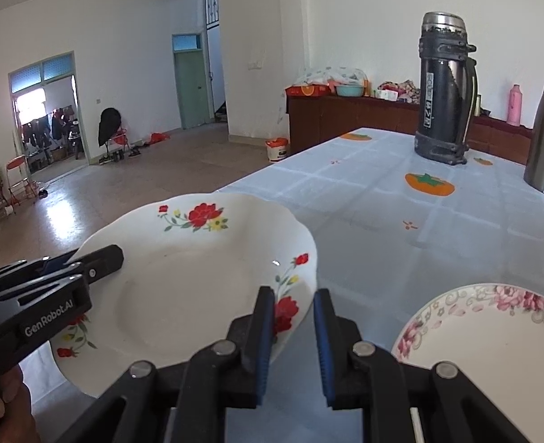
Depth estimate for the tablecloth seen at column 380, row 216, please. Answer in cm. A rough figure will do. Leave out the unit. 32
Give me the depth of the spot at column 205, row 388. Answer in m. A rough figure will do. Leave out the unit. 0.06
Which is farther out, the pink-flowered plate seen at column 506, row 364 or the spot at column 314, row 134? spot at column 314, row 134
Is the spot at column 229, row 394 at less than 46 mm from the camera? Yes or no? No.
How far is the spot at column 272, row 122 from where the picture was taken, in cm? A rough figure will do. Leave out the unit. 346
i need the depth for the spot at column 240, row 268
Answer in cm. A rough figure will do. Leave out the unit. 18
